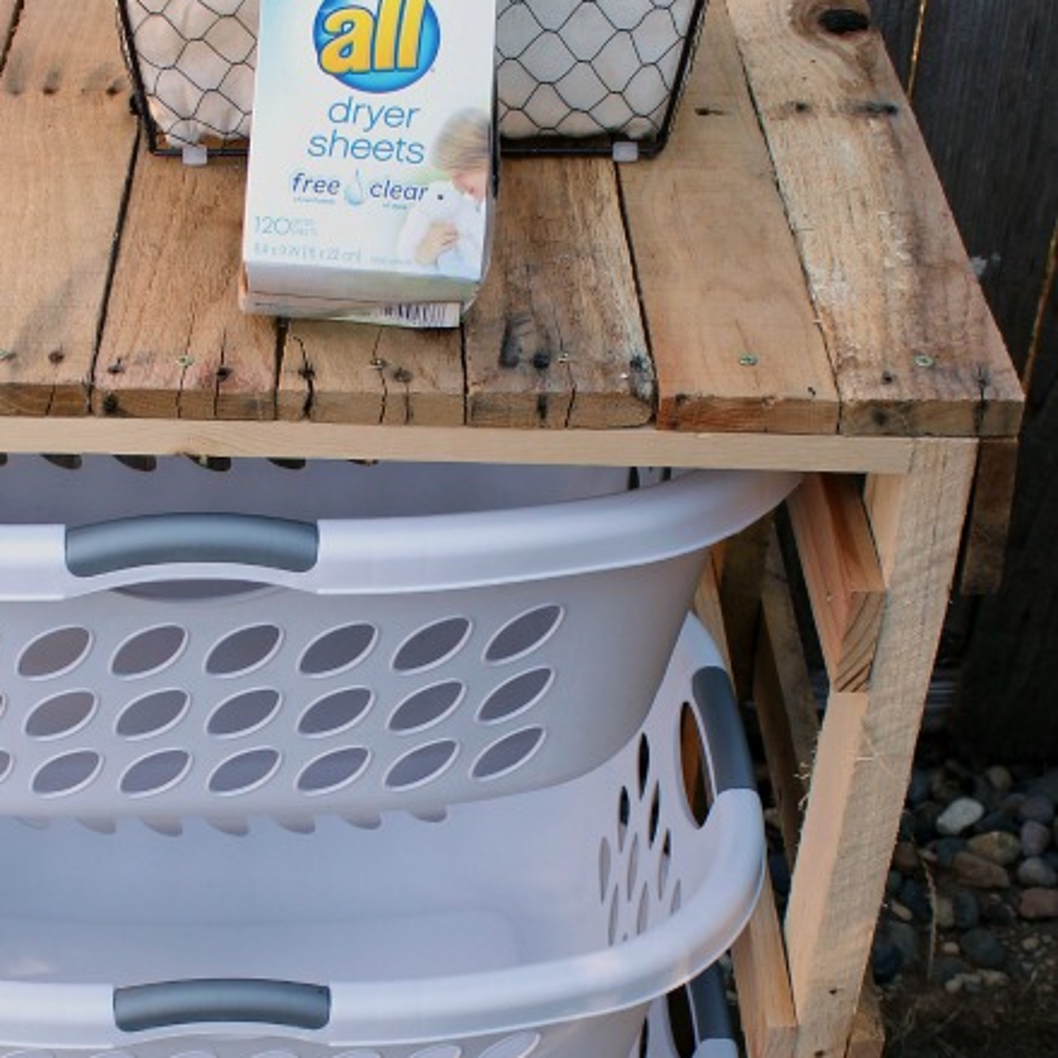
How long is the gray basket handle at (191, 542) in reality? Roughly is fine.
I make the gray basket handle at (191, 542) about 13 cm.
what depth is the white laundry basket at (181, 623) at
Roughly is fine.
It's 171 cm away.
